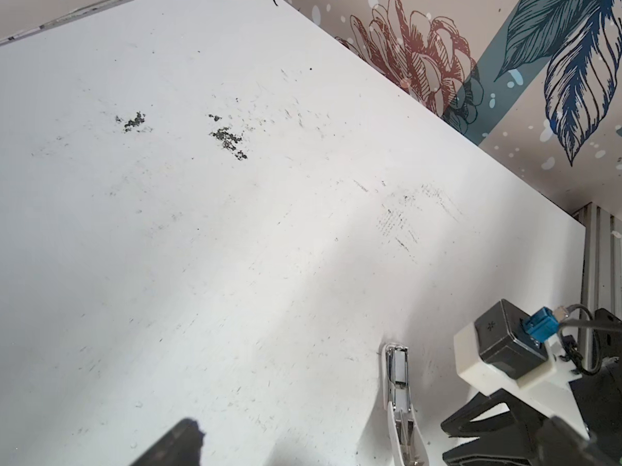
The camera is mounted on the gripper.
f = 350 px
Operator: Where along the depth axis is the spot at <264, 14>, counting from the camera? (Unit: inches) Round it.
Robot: Approximately 22 in.
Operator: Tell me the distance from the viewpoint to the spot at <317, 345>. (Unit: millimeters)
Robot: Estimated at 326 mm.
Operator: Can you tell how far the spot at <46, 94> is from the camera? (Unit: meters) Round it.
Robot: It's about 0.39 m away.
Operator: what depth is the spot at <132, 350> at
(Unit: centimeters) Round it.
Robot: 30 cm, roughly.
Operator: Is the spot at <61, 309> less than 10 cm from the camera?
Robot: No.
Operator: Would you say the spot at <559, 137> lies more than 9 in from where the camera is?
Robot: Yes.
